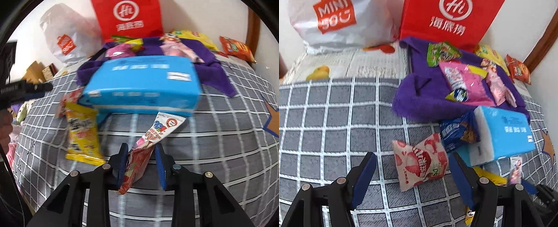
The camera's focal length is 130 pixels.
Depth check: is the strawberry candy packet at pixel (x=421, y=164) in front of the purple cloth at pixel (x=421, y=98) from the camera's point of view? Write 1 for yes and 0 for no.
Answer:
1
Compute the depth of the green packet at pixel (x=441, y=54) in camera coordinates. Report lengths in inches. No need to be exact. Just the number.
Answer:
11
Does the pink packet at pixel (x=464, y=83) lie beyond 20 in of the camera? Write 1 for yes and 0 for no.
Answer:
0
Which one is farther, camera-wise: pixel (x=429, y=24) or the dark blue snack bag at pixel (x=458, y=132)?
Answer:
pixel (x=429, y=24)
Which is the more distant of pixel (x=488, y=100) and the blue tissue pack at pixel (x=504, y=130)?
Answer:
pixel (x=488, y=100)
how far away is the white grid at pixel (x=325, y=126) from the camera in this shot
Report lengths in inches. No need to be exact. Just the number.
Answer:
6
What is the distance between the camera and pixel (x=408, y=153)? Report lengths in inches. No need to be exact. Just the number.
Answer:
6
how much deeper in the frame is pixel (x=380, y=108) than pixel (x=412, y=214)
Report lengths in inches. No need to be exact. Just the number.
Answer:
3
